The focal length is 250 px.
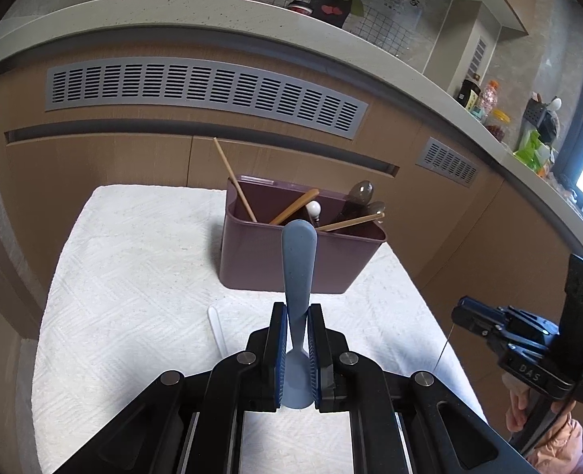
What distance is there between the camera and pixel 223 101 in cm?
33.9

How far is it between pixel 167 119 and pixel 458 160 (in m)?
0.690

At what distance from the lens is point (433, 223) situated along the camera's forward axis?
697 millimetres

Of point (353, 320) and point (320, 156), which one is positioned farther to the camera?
point (320, 156)

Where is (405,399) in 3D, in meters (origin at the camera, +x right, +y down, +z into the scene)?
(0.037, 0.052, 0.061)

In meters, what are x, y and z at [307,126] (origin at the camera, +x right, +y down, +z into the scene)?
(0.028, -0.195, 0.406)

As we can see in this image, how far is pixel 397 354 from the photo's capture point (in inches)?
11.00

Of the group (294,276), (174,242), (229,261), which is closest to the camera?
(294,276)

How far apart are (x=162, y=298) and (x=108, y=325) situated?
0.072 m

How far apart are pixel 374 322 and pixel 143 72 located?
0.502m

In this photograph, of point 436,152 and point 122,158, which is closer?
point 122,158

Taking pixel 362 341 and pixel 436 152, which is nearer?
pixel 362 341

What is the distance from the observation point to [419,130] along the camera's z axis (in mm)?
458

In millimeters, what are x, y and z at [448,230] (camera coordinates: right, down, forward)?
(554, -28, 750)

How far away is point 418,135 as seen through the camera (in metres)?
0.467

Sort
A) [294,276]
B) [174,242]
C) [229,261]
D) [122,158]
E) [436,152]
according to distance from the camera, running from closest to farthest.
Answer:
[294,276] → [229,261] → [174,242] → [122,158] → [436,152]

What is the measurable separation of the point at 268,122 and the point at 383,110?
22.5 cm

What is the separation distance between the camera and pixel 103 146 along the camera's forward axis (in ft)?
1.032

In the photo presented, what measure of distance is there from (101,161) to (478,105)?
1225 mm

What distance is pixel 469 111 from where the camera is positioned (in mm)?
721

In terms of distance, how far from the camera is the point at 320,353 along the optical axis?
0.081 metres

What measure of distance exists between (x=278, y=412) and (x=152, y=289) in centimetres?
19.0

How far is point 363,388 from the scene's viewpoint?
0.062m
